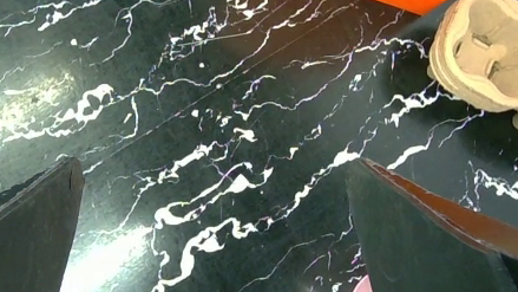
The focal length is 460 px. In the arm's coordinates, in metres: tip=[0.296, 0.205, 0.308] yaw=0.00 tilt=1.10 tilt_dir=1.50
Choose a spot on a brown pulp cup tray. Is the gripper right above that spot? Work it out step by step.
Brown pulp cup tray: at (496, 54)
Going straight down, the gripper lands at: (174, 198)
Offset right in the picture ≈ 0.328 m
Offset up in the picture ≈ 0.144 m
Picture right, in the arm's axes = (cos(yaw), sin(yaw)) = (cos(0.00), sin(0.00)) = (1.000, 0.000)
Picture up, in the arm's axes = (-sin(yaw), cos(yaw)) = (0.000, 1.000)
Move = offset right * picture right + offset up * picture up = 0.328 * (1.000, 0.000) + 0.144 * (0.000, 1.000) = (0.328, 0.144) m
Goal = tip + move = (0.296, 0.205) + (0.328, 0.144) = (0.624, 0.349) m
Distance to move = sqrt(0.328^2 + 0.144^2) = 0.358 m
Lined up (within 0.02 m)? 0.358 >= 0.02, so no
